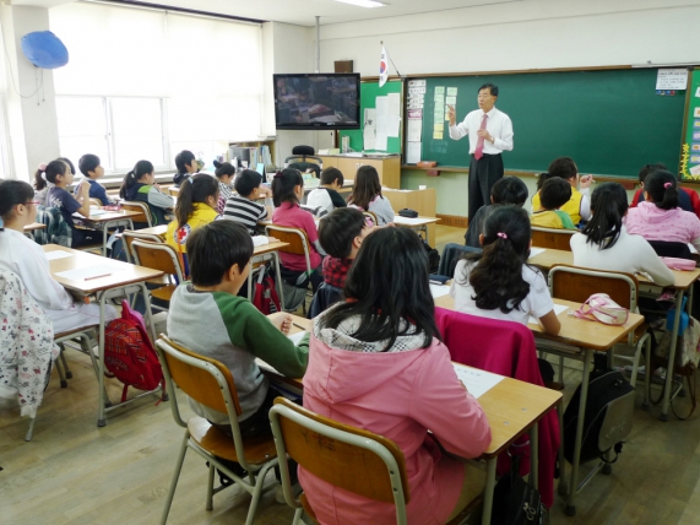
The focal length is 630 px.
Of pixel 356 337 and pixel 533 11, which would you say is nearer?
pixel 356 337

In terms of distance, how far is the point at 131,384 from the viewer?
3.18 metres

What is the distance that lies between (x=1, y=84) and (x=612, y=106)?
256 inches

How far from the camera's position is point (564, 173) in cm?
462

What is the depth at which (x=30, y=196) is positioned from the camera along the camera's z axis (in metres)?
3.15

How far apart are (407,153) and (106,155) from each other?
395cm

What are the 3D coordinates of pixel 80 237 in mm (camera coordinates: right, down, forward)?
(-2304, -215, 5356)

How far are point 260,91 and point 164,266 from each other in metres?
6.09

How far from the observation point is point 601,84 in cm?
679

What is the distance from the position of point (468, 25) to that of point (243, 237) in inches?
260

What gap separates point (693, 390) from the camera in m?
3.28

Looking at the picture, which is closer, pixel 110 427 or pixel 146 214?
pixel 110 427

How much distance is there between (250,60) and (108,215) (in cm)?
455

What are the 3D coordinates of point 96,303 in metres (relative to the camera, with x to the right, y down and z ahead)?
(-1.37, 0.22, 3.38)

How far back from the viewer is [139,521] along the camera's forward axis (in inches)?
92.2

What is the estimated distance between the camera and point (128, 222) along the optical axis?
17.7 feet

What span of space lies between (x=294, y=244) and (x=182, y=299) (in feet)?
7.31

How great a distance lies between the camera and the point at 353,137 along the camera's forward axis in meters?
9.25

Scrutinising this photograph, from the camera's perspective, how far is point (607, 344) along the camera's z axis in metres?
2.15

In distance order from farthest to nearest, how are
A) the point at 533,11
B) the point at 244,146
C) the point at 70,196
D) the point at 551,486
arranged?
the point at 244,146
the point at 533,11
the point at 70,196
the point at 551,486

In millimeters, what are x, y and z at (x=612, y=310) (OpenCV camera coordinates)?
(984, 182, 2337)

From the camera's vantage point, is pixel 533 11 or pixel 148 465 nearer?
pixel 148 465

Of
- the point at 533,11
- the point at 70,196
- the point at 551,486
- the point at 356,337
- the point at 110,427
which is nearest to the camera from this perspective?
the point at 356,337
